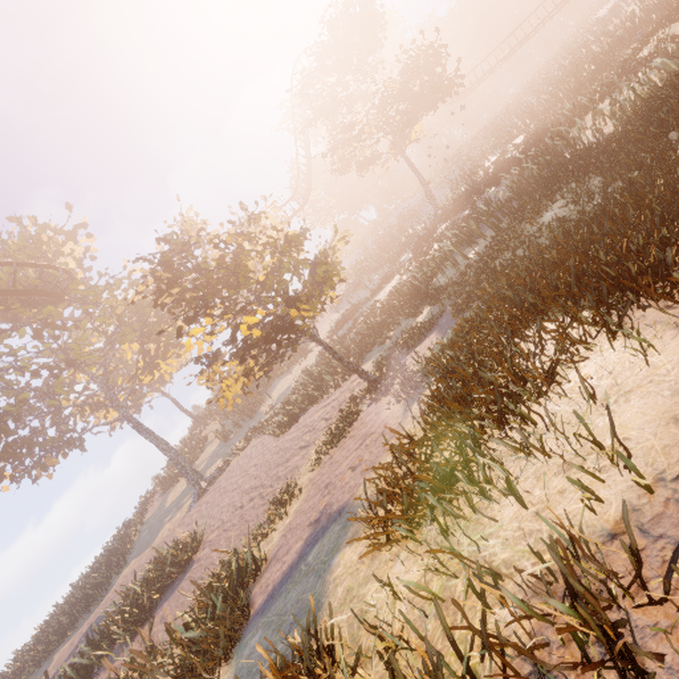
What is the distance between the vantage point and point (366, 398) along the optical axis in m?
12.4

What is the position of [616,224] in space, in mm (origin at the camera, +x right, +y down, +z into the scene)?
(4352, -1812, 6273)

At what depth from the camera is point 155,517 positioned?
31.7 m

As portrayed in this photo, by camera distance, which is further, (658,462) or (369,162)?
(369,162)

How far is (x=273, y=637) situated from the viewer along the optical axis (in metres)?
5.64

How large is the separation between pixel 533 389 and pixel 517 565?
1.64 metres

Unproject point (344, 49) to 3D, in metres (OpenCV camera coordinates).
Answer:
(0.32, -18.96, 26.34)

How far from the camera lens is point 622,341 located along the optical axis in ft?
12.1

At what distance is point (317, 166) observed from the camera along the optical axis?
73603 mm

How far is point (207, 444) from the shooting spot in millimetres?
36820

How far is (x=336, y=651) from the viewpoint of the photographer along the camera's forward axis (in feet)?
12.6

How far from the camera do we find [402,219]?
3912 centimetres

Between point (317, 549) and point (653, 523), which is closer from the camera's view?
point (653, 523)

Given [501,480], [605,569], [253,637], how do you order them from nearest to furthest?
[605,569] < [501,480] < [253,637]

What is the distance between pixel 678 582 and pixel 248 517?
13951mm

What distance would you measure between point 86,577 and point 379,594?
116 ft

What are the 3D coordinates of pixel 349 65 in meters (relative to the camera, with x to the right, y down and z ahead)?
(0.68, -18.20, 26.80)

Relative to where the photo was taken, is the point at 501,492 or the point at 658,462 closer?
the point at 658,462

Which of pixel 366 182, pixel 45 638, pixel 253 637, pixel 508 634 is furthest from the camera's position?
pixel 366 182

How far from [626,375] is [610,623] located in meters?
2.13

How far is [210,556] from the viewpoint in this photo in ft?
46.2

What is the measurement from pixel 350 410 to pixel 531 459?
10.2m

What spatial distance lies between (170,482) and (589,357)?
37129 millimetres
